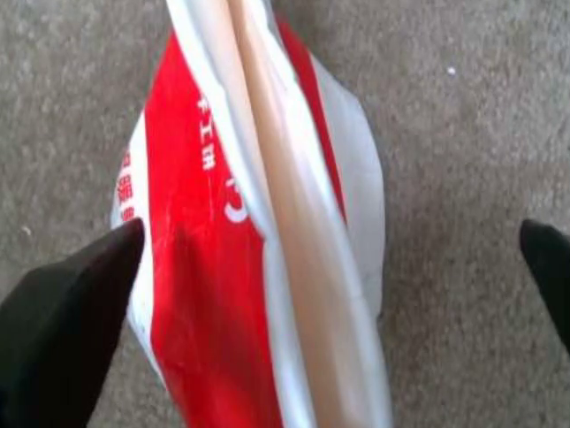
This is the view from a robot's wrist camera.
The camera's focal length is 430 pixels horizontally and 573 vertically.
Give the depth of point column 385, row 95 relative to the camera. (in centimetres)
It's roughly 16.3 cm from the lens.
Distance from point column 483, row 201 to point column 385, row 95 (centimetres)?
Roughly 4.6 cm.
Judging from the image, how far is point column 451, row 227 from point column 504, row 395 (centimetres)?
4.6 cm
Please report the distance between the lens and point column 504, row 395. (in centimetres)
Close to 14.4 cm.
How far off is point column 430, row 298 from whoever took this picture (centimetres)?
Depth: 15.0 cm.
